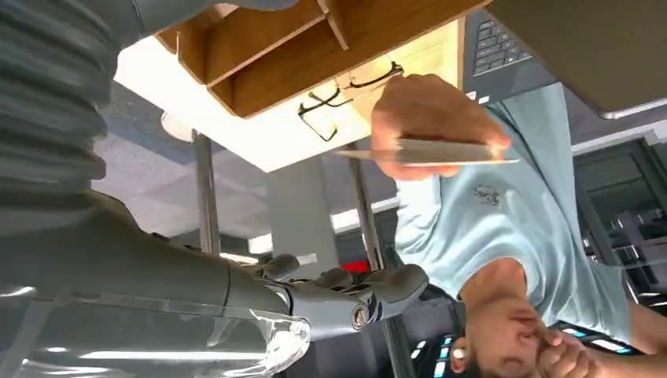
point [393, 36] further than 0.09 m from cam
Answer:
Yes
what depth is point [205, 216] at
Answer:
1.477 m
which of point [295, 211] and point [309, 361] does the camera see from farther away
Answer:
Point [309, 361]
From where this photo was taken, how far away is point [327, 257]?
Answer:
1.083 m
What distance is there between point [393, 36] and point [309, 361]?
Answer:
4.819 m
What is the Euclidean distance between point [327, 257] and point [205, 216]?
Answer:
0.674 m
